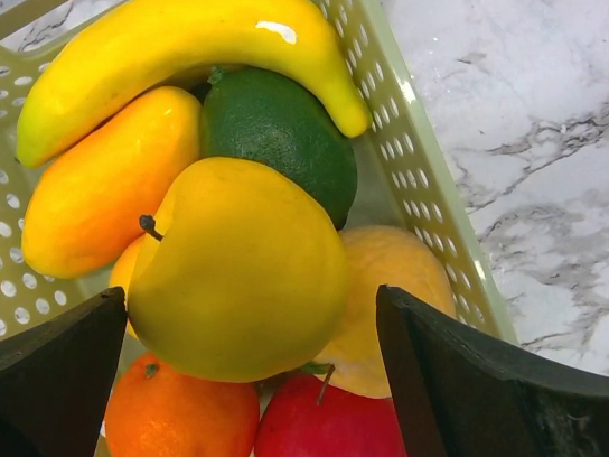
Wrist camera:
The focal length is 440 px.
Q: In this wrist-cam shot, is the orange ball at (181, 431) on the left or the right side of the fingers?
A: left
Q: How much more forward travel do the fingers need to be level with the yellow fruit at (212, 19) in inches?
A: 3.7 inches
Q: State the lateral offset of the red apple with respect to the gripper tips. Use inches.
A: 1.2 inches to the right
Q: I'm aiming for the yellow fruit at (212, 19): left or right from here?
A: left
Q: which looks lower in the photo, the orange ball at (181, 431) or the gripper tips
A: the orange ball at (181, 431)
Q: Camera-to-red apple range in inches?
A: 7.5 inches
